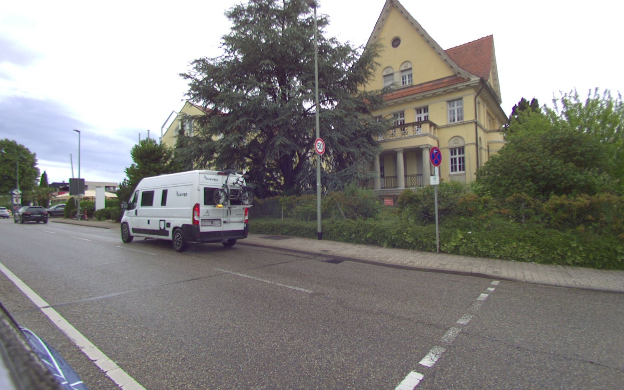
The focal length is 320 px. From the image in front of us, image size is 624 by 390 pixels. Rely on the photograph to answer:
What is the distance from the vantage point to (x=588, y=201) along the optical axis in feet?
25.8

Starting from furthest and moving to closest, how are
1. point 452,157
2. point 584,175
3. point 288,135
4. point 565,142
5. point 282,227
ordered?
point 452,157 → point 288,135 → point 282,227 → point 565,142 → point 584,175

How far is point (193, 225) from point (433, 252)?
694 cm

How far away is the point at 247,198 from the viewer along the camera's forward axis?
9.48 metres

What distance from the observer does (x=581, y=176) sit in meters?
8.56

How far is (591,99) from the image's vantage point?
1227 cm

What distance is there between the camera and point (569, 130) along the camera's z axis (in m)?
9.11

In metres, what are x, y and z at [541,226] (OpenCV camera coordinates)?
(6.09, 0.83, 8.41)

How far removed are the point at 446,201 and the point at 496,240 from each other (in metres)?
1.72

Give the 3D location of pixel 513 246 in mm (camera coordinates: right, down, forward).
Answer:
(5411, 1349, 8501)

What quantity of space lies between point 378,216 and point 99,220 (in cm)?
2694

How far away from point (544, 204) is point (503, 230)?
1.47 m

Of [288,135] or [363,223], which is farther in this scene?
[288,135]

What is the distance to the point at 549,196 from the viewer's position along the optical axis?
9.23m

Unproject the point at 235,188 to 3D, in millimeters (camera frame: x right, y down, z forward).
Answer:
(-2074, -161, 9398)

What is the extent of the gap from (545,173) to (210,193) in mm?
9296

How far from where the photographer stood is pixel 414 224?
397 inches

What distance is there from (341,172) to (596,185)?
10.1 metres

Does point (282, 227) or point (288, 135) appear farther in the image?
point (288, 135)

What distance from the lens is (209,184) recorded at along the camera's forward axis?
9.02 metres

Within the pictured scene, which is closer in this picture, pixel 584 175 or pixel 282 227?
pixel 584 175

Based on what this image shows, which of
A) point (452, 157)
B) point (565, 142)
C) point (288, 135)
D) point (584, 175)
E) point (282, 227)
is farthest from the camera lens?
point (452, 157)

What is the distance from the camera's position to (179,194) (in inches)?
396
